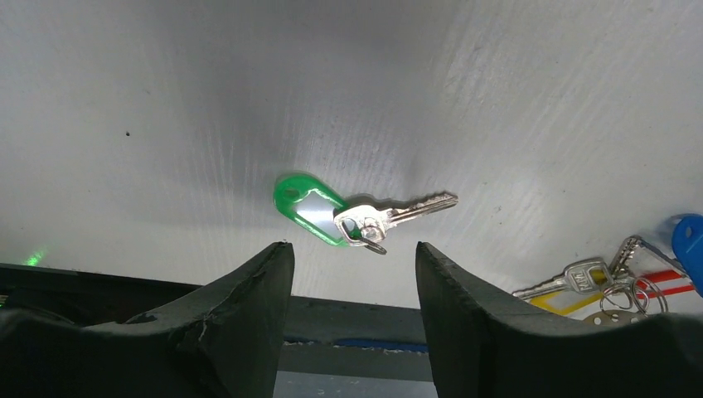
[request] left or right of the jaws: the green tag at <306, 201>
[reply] left
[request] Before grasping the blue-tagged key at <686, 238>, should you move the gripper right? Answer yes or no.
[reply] yes
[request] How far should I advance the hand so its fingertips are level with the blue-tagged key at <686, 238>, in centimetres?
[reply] 0.7 centimetres
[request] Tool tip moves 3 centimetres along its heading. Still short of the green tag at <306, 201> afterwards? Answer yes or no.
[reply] no
